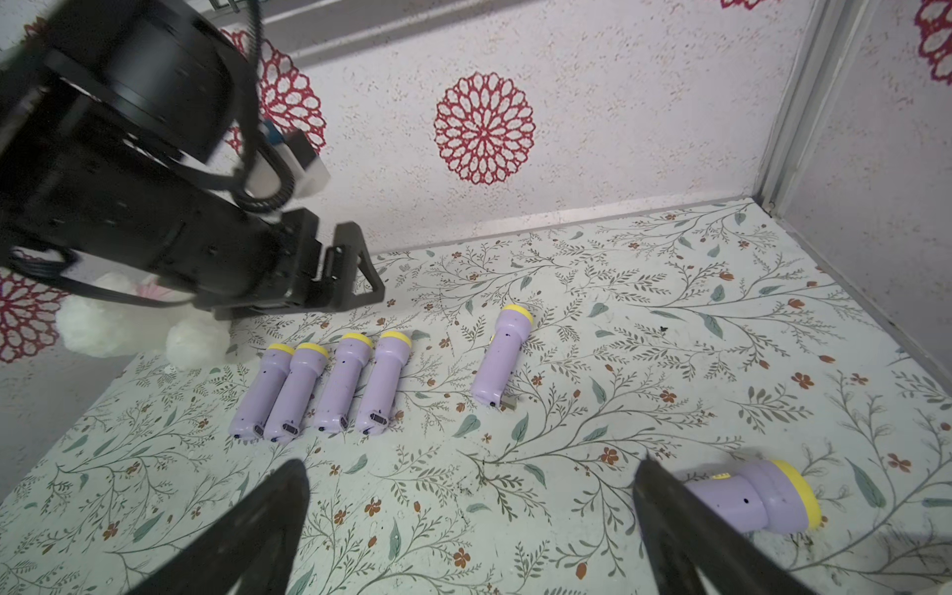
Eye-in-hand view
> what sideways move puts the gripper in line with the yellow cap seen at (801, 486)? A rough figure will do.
right: 241mm
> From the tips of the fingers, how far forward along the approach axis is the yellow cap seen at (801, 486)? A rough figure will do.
~98mm
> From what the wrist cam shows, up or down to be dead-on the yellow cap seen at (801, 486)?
down
